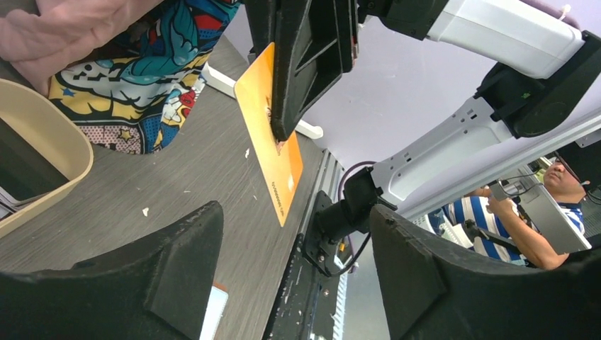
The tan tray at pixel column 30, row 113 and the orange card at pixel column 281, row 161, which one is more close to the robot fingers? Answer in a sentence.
The orange card is nearer.

